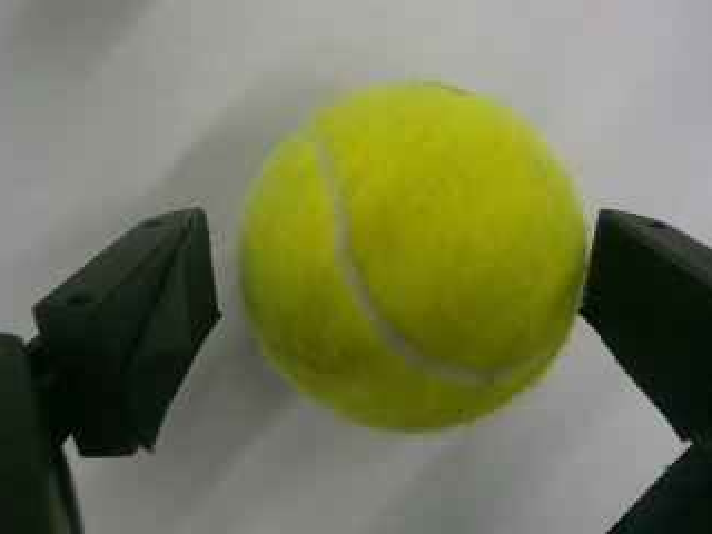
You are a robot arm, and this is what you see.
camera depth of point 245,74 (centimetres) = 11.5
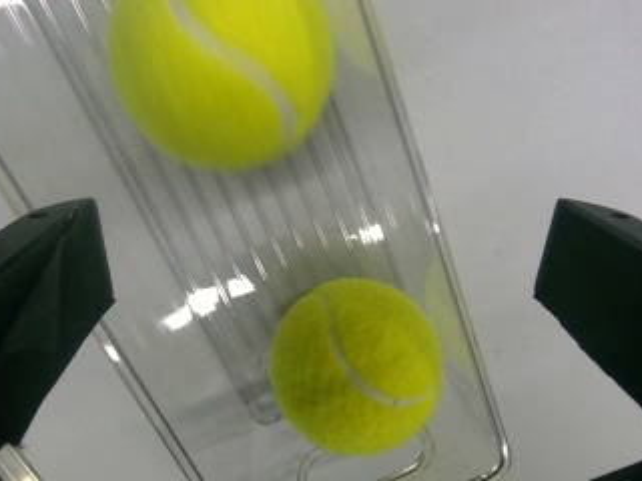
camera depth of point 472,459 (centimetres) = 24.6
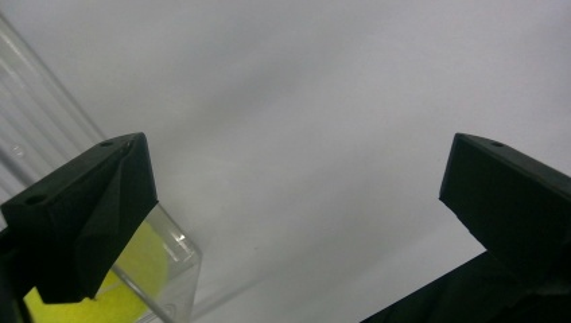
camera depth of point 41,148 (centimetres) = 17.6
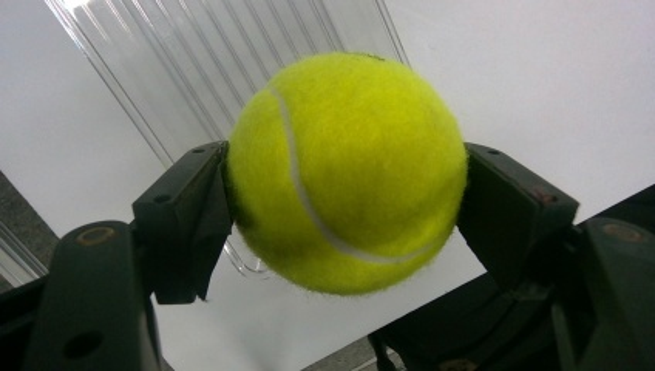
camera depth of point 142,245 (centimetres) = 6.9
